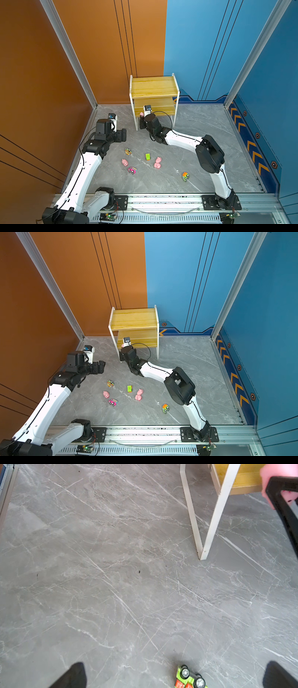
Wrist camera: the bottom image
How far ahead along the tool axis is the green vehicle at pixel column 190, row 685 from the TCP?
10.1 cm more.
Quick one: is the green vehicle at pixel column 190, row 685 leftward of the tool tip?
No
